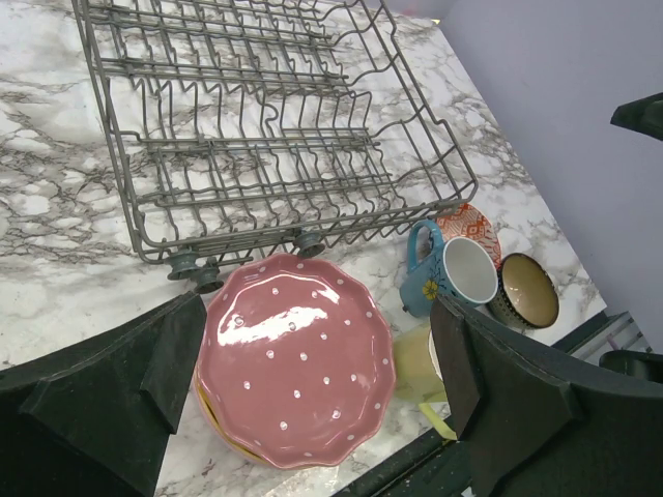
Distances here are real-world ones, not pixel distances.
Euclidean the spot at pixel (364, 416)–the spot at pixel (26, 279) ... 328mm
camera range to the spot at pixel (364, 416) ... 385mm
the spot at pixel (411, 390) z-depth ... 414mm
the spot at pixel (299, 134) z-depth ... 568mm
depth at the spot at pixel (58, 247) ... 372mm
